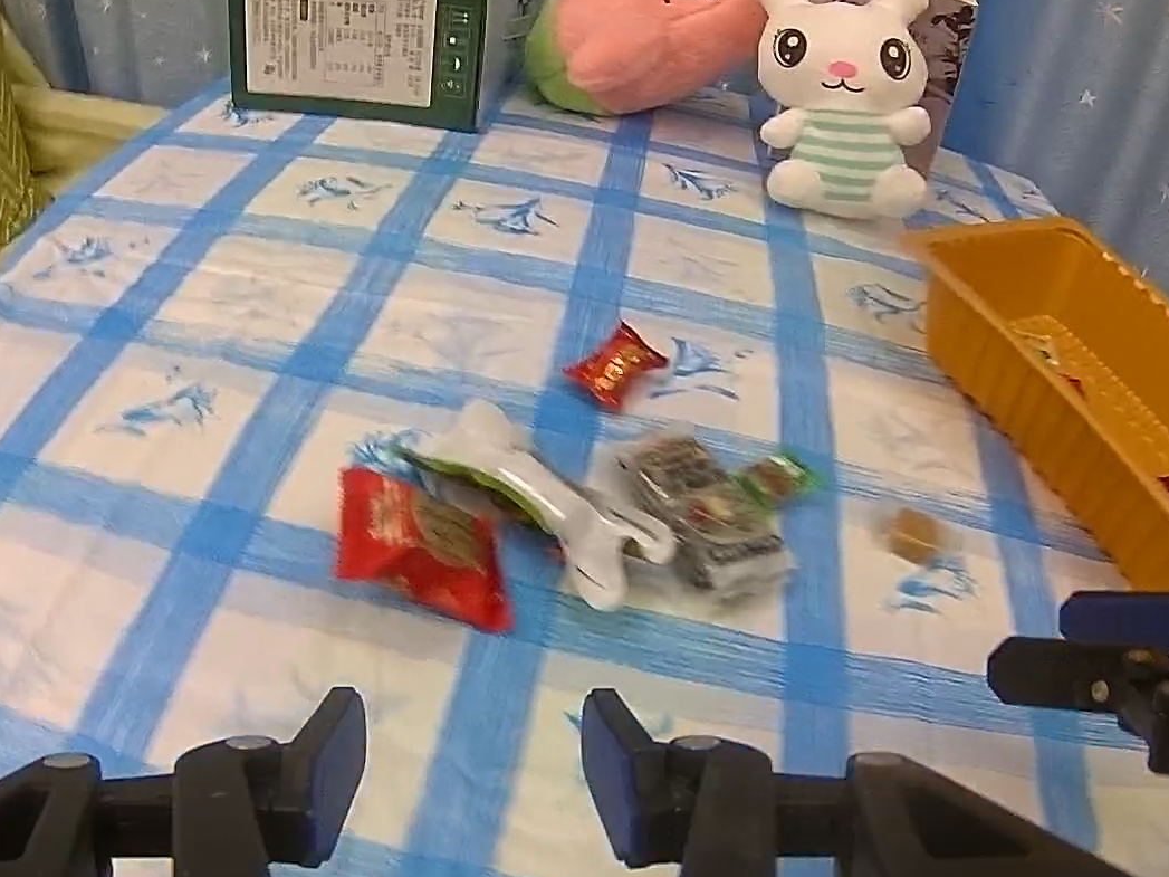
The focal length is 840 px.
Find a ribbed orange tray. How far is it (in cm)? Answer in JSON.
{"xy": [1022, 293], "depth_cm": 45.7}
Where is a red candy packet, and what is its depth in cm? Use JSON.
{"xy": [408, 540], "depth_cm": 27.8}
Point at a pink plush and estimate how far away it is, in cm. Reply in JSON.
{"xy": [631, 36], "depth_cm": 54.6}
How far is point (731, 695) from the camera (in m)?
0.287
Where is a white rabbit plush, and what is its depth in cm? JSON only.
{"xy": [842, 72], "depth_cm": 47.1}
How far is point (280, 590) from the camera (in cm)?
30.6
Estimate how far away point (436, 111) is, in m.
0.574
